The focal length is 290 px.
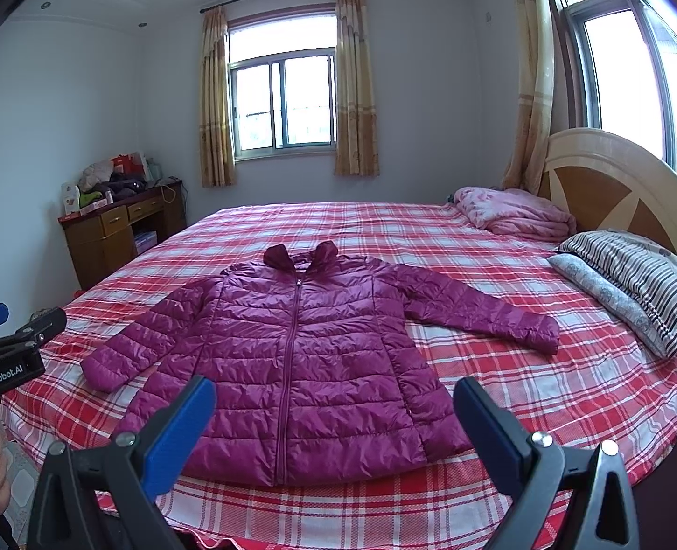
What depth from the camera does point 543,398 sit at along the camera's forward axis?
0.290 metres

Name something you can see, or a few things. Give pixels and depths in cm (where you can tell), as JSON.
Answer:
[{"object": "wooden headboard", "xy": [620, 188]}, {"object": "pink folded blanket", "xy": [513, 212], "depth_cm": 104.3}]

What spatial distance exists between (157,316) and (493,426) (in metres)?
0.599

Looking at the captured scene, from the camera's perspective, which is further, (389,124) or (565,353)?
(389,124)

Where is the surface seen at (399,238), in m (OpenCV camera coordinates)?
(0.213, -0.130, 0.983)

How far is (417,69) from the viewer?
191.5 centimetres

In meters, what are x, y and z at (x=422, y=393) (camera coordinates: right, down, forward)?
(0.100, 0.138, 0.308)

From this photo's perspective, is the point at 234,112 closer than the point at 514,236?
No

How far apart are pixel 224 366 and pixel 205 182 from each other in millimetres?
2504

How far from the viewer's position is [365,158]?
87.54 inches

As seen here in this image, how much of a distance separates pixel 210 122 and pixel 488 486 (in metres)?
2.870

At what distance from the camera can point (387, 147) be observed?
7.333 feet

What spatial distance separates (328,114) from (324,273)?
215.3 centimetres

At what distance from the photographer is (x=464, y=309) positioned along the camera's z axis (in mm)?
482

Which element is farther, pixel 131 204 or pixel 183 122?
pixel 183 122

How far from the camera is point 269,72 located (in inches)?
82.72

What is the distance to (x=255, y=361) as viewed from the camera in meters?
0.378

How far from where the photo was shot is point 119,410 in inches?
11.59
